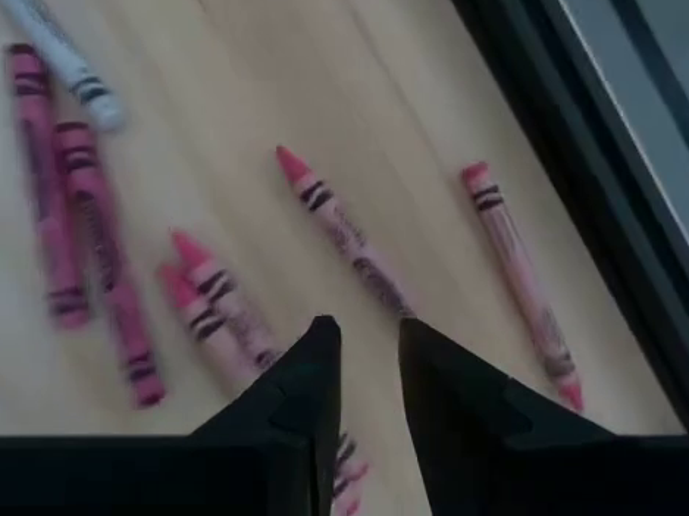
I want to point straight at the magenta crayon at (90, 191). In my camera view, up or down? Up.
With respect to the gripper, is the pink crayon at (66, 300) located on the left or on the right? Left.
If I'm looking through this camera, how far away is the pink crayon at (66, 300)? Around 13.3 centimetres.
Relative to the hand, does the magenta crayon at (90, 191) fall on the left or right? Left.
